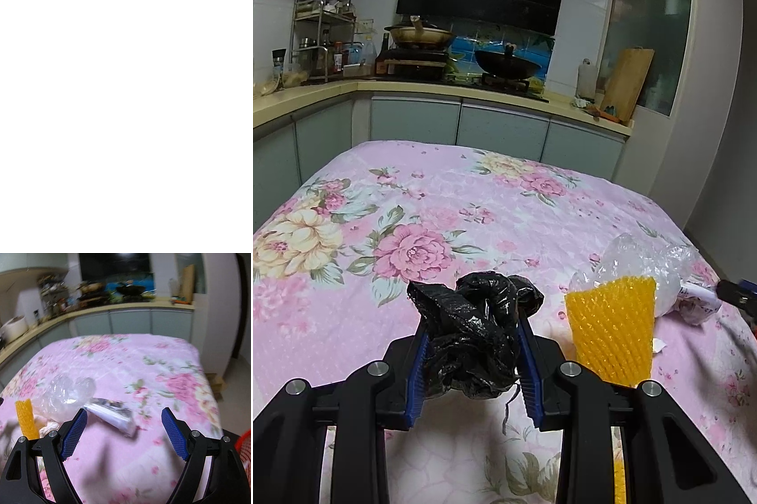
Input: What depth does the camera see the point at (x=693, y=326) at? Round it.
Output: Somewhere near 26 cm.
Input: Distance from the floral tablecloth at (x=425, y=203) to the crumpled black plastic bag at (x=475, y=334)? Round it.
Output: roughly 26 cm
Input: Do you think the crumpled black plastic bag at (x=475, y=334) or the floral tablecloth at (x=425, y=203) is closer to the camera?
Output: Looks like the crumpled black plastic bag.
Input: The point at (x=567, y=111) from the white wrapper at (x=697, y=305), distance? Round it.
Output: They're about 99 cm apart.
